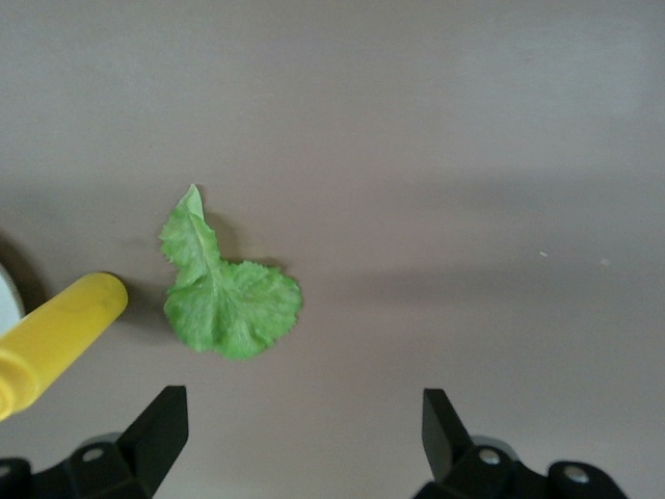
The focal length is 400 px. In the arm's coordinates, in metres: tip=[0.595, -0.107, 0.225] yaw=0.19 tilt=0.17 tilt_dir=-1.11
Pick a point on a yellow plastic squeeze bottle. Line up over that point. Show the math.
Yellow plastic squeeze bottle: pixel (43, 345)
Spot straight below the gripper: (310, 249)
Error right in the image ≈ -0.180 m
Error up in the image ≈ -0.029 m
Image right, in the arm's axes = (cos(yaw), sin(yaw)) = (cos(0.19), sin(0.19)) = (0.982, 0.189)
Image up, in the arm's axes = (-sin(yaw), cos(yaw)) = (-0.189, 0.982)
Move = error right × image right + error up × image up = -0.180 × (0.982, 0.189) + (-0.029) × (-0.189, 0.982) = (-0.171, -0.062) m
Target = tip + move = (0.595, -0.107) + (-0.171, -0.062) = (0.424, -0.169) m
Length of the move = √((-0.171)² + (-0.062)²) = 0.182 m
Lined up already (within 0.02 m)? 0.182 ≥ 0.02, so no
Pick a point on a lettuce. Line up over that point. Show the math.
Lettuce: pixel (230, 309)
Spot straight below the gripper: (310, 249)
Error right in the image ≈ -0.076 m
Error up in the image ≈ -0.051 m
Image right, in the arm's axes = (cos(yaw), sin(yaw)) = (cos(0.19), sin(0.19)) = (0.982, 0.189)
Image up, in the arm's axes = (-sin(yaw), cos(yaw)) = (-0.189, 0.982)
Move = error right × image right + error up × image up = -0.076 × (0.982, 0.189) + (-0.051) × (-0.189, 0.982) = (-0.065, -0.064) m
Target = tip + move = (0.595, -0.107) + (-0.065, -0.064) = (0.530, -0.171) m
Length of the move = √((-0.065)² + (-0.064)²) = 0.091 m
Lined up already (within 0.02 m)? 0.091 ≥ 0.02, so no
